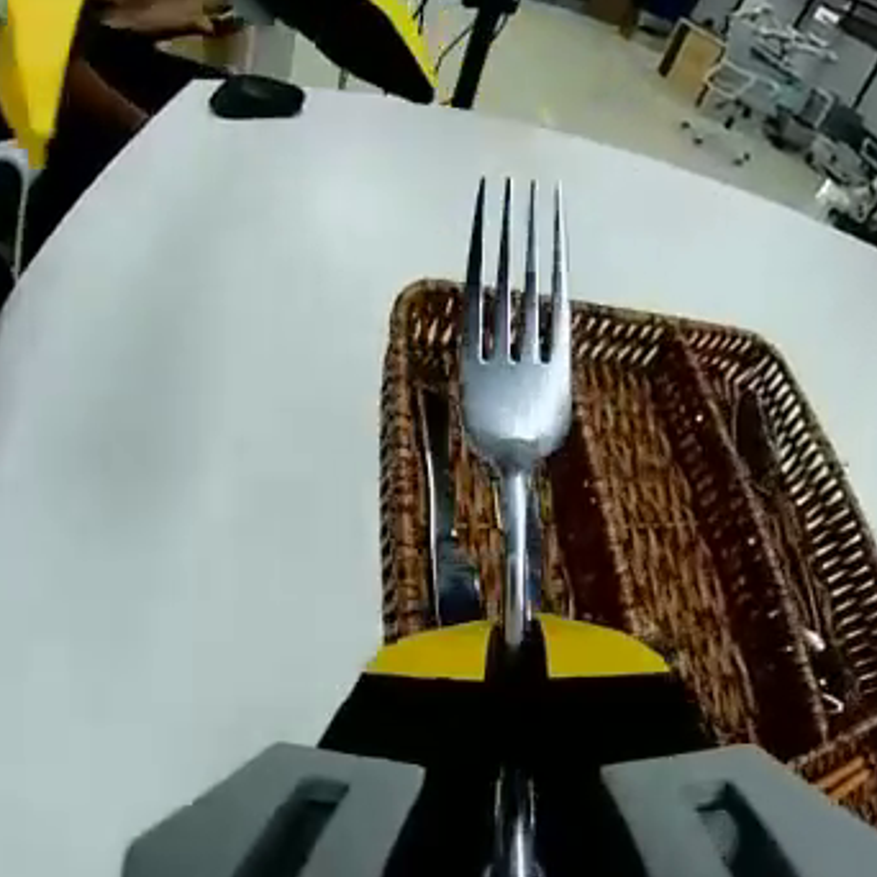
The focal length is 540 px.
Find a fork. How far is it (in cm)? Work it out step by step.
Pixel: (516, 396)
Opposite edges: (465, 415), (570, 415)
Size in the image = 570 − 465 = 105 px
True size ≈ 2.4 cm
Depth = focal length × true size ÷ size in the image = 540 × 2.4 ÷ 105 = 12.3 cm
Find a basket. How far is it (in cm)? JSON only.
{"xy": [703, 529], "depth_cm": 27.0}
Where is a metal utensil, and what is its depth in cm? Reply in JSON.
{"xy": [455, 588], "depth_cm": 21.4}
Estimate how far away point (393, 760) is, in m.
0.057
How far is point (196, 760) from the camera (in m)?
0.137
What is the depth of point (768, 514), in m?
0.291
